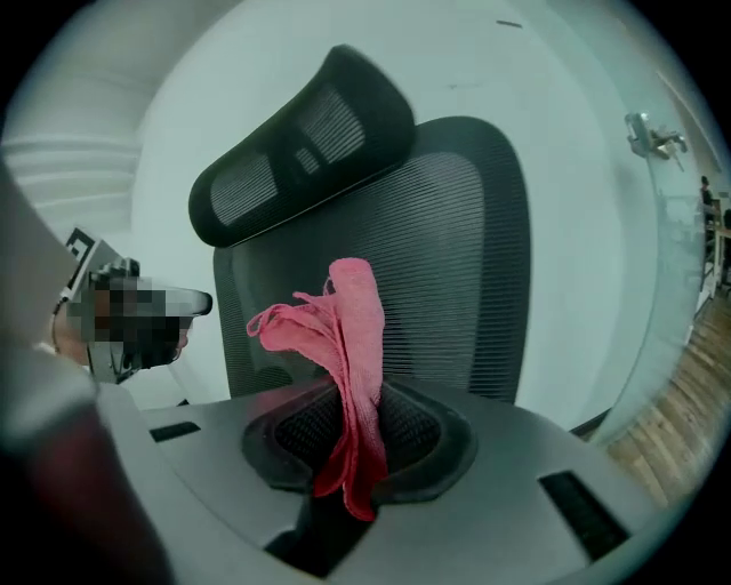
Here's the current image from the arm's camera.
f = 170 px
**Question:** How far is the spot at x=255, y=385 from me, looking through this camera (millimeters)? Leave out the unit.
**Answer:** 255

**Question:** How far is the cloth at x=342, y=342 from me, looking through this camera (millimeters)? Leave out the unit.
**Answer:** 98

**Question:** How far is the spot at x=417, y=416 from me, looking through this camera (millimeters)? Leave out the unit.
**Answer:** 64

